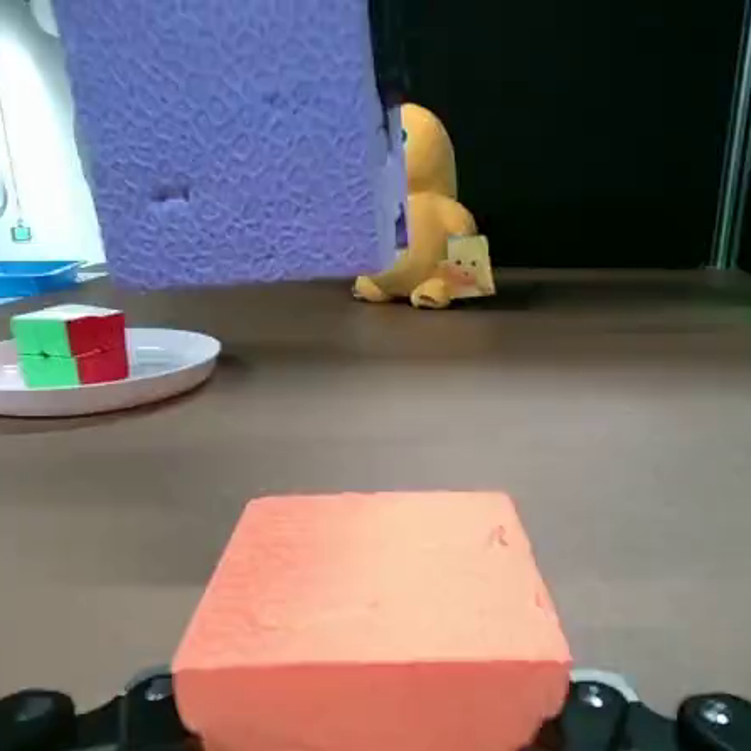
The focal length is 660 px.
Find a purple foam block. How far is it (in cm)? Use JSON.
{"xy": [243, 150], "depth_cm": 19.4}
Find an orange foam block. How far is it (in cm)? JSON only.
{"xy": [374, 655], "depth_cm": 9.3}
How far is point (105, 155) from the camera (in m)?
0.19
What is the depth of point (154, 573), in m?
0.24
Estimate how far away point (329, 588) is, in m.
0.11
